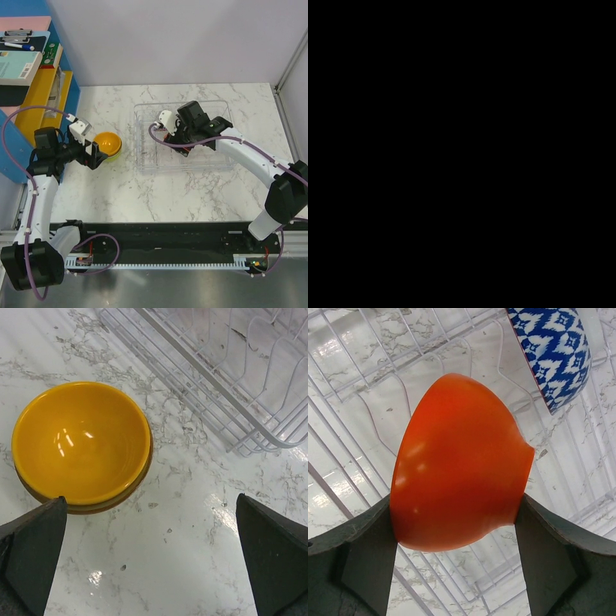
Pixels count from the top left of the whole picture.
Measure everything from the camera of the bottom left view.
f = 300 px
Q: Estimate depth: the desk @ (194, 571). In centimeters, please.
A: The depth is 31.6 centimeters.
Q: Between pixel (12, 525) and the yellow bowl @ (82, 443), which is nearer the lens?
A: It looks like pixel (12, 525) is nearer.
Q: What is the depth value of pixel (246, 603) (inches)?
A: About 12.3 inches from the camera.
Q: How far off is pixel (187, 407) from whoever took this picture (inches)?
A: It's roughly 14.4 inches from the lens.
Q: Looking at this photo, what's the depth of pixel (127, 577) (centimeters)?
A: About 30.9 centimeters from the camera.
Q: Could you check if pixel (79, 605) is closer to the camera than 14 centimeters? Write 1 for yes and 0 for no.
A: 0
